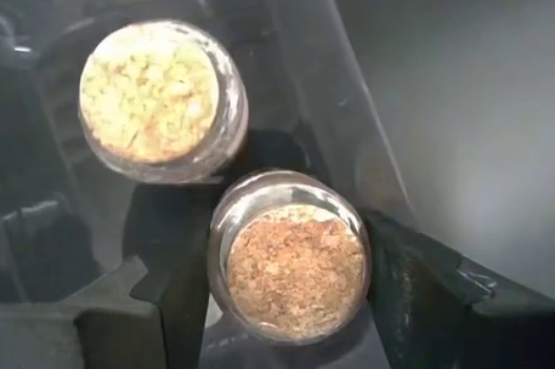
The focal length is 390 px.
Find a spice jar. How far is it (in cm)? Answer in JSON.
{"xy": [289, 257], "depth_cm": 8.1}
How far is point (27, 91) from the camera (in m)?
0.149
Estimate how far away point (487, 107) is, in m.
0.144
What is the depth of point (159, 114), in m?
0.078
